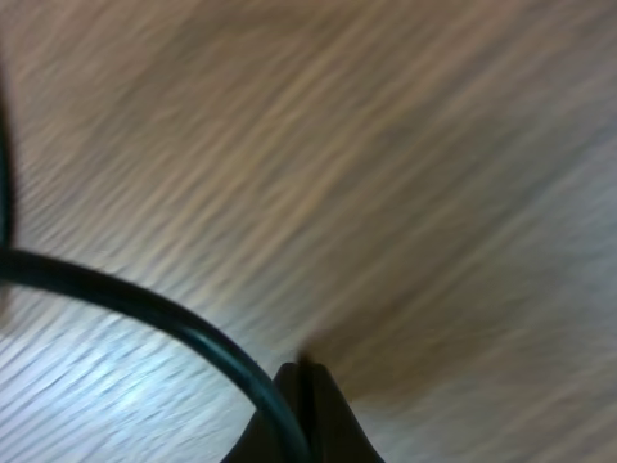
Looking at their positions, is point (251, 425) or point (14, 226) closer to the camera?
point (251, 425)

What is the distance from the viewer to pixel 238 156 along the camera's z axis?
9.3cm

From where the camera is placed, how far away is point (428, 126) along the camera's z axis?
0.284 ft

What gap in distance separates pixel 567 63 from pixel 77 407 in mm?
137

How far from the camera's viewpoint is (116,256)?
0.327 feet

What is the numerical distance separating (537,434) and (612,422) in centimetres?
1.5

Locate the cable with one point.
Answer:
(93, 278)

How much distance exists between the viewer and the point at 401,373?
93 mm

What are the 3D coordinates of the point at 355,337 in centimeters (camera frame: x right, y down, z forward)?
(1.0, 2.4, 9.3)

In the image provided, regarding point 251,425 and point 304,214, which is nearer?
point 251,425

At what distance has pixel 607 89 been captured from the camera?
0.08 m

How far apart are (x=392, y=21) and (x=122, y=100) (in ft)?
0.20

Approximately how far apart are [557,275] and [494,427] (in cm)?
3.6

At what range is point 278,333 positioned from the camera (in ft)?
0.32

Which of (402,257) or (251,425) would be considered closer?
(251,425)

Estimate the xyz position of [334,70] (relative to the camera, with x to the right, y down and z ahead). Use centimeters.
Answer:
(0.6, -3.4, 8.8)

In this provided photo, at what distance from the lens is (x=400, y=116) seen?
0.09 metres

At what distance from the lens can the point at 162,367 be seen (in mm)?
101
